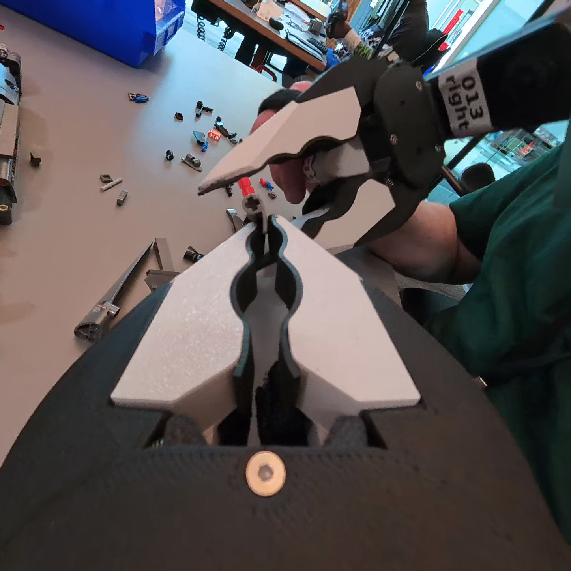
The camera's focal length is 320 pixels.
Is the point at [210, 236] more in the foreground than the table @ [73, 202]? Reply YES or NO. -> NO
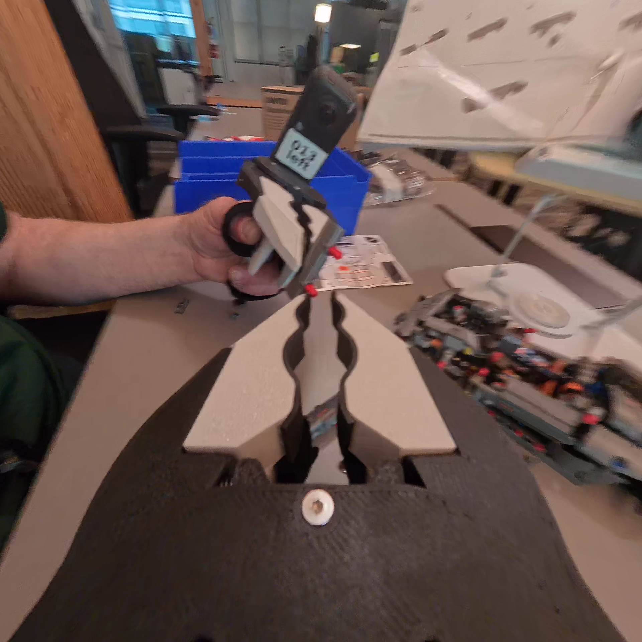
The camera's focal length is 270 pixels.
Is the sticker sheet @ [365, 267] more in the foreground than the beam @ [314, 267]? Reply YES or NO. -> NO
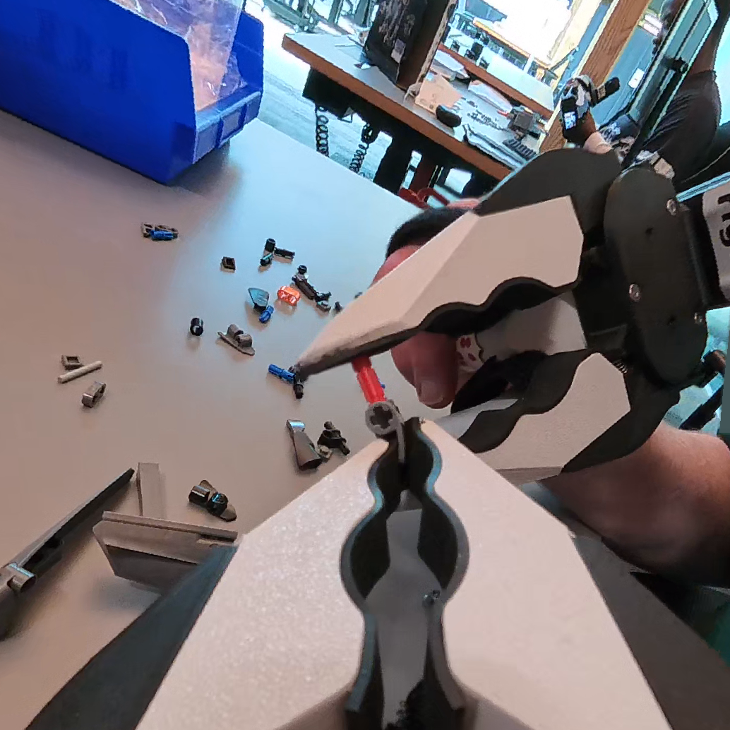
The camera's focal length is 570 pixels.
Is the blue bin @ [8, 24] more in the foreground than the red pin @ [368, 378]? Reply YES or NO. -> NO
